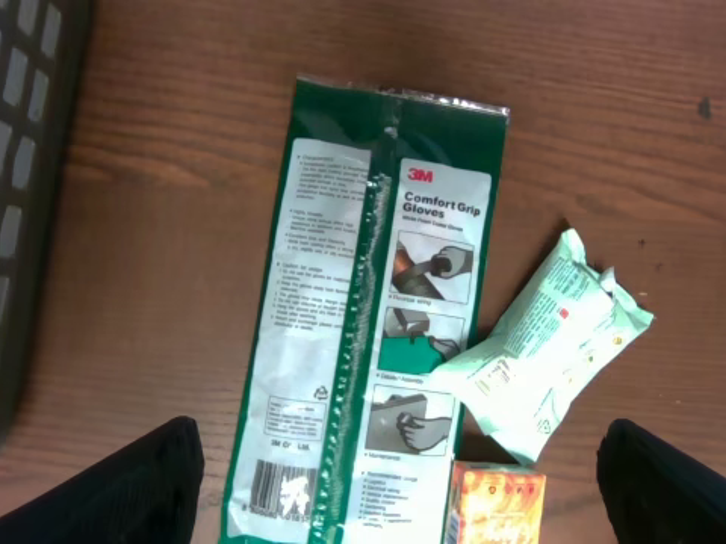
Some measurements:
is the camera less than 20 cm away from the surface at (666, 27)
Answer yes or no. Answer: No
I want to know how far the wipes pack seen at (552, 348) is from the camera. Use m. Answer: 0.277 m
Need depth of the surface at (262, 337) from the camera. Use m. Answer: 0.292 m
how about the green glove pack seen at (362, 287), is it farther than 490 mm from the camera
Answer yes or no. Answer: No
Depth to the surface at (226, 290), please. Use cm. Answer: 30.6 cm
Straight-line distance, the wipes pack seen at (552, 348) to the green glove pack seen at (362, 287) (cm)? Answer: 11.7 cm
